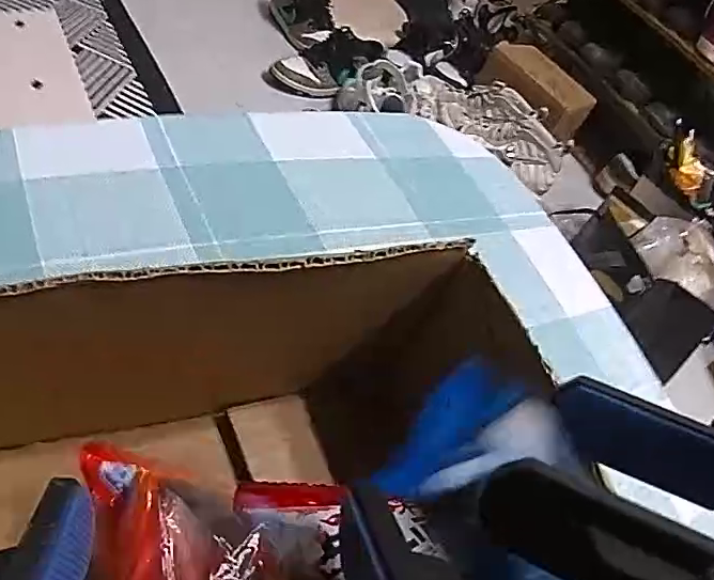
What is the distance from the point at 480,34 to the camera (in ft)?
5.43

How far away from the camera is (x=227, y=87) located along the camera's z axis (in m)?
1.24

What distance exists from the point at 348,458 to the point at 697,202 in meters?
1.10

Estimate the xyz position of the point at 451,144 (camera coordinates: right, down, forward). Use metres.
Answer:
(0.076, -0.112, 0.501)

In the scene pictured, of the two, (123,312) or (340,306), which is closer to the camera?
(123,312)

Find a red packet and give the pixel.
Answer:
(289,503)

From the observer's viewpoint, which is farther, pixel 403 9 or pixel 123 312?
pixel 403 9

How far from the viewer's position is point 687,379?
1293 millimetres

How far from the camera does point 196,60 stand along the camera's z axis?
1.27 meters

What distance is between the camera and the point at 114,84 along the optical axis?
1.11 m

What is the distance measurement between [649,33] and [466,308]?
5.401 feet

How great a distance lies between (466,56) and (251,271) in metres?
1.55

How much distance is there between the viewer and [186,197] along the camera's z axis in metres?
0.35

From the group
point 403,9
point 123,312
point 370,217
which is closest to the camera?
point 123,312

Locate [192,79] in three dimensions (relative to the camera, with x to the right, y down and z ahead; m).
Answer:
(-0.307, -0.416, 1.215)

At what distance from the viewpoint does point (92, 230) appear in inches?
12.23

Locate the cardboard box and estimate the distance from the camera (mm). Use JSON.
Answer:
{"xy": [171, 343], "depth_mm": 204}

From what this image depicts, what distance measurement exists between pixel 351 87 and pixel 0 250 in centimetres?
105.2

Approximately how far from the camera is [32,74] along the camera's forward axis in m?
1.05
